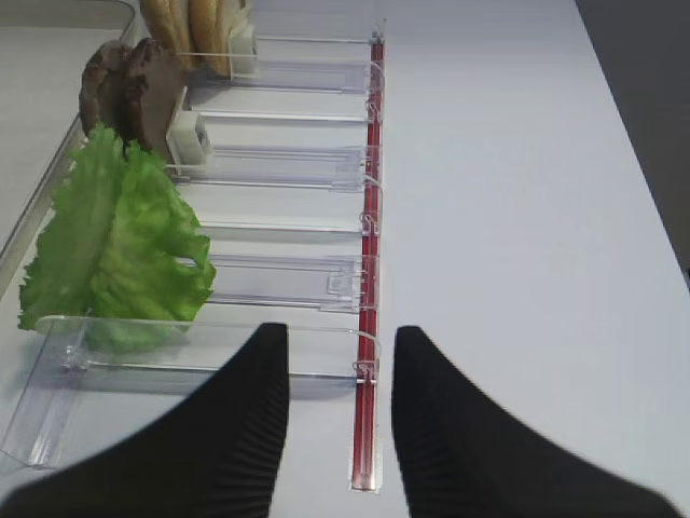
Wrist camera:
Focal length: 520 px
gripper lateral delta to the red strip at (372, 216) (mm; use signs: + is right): +19
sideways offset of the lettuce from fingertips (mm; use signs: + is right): -119
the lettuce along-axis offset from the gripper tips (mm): 156
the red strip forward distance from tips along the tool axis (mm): 246
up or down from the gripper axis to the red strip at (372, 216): down
